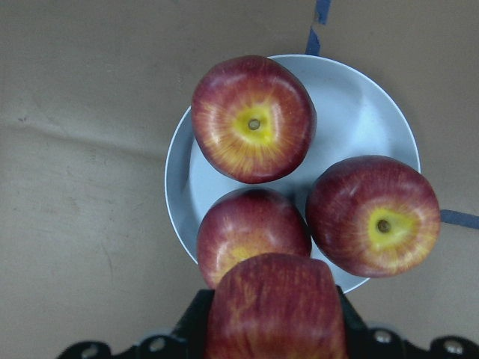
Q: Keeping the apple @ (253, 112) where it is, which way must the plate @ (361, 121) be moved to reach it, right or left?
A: left
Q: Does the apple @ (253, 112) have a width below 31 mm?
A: No
